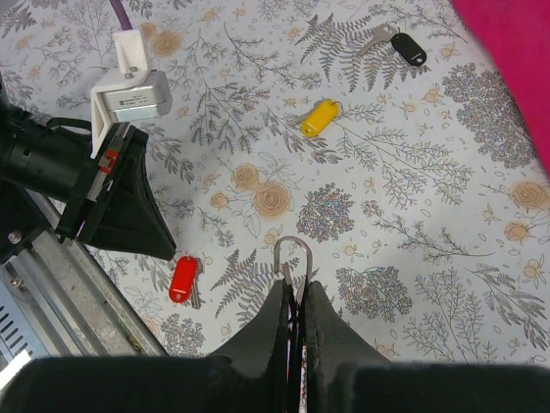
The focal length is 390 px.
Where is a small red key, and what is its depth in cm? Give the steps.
Location: (183, 280)
Endpoints: (178, 302), (189, 256)
Size in the image = √((189 - 178)² + (302 - 256)²) = 47 px
True size ≈ 4.7 cm
Depth = focal length · true size / size in the image = 390 · 4.7 / 47 = 39.0 cm
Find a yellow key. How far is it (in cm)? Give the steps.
Location: (325, 113)
Endpoints: (304, 134), (335, 103)
Size in the image = √((335 - 304)² + (134 - 103)²) = 44 px
True size ≈ 4.7 cm
Depth = focal length · true size / size in the image = 390 · 4.7 / 44 = 41.7 cm
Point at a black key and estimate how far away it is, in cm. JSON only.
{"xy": [406, 46], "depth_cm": 42.2}
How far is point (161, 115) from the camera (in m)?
0.280
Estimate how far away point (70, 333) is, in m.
0.398
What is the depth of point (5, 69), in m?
0.514
